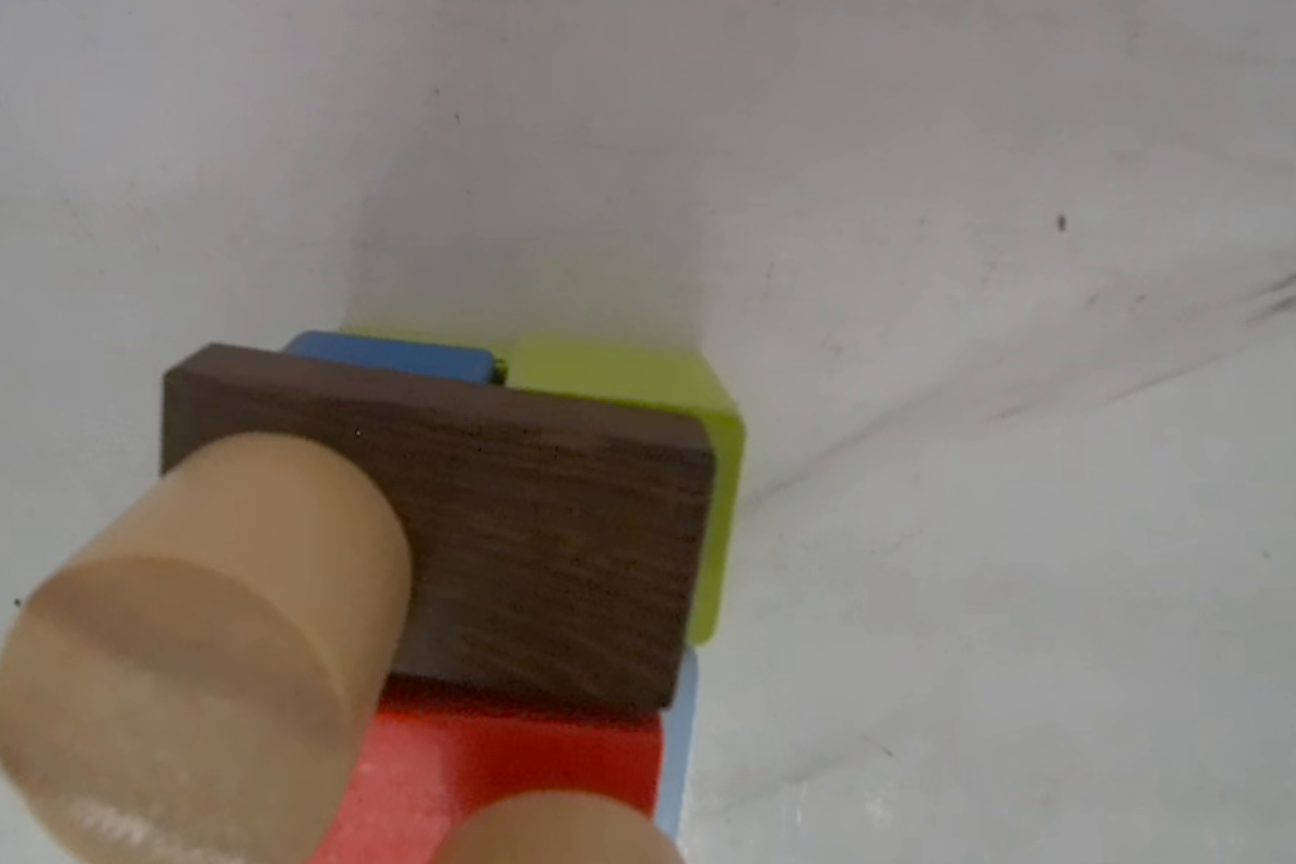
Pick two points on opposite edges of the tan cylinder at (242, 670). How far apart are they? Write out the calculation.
True span ~ 2.8 cm
Opposite edges: (35, 592), (370, 718)
Apparent span = sqrt((370 - 35)**2 + (718 - 592)**2) = 358 px
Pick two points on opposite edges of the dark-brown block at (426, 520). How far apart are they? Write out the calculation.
True span ~ 3.1 cm
Opposite edges: (403, 673), (447, 381)
Apparent span = sqrt((447 - 403)**2 + (673 - 381)**2) = 295 px
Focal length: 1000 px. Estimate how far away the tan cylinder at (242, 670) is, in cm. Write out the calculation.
Distance from the camera = focal length * true span / apparent span = 1000 * 2.8 / 358 = 7.8 cm
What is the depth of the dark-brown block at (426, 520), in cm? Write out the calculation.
Distance from the camera = focal length * true span / apparent span = 1000 * 3.1 / 295 = 10.5 cm
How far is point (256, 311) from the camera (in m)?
0.163
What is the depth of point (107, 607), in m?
0.079
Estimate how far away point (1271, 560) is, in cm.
17.0
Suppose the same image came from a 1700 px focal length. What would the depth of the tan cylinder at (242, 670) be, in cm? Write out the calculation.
Distance from the camera = focal length * true span / apparent span = 1700 * 2.8 / 358 = 13.3 cm
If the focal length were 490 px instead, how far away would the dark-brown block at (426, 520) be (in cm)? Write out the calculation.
Distance from the camera = focal length * true span / apparent span = 490 * 3.1 / 295 = 5.1 cm
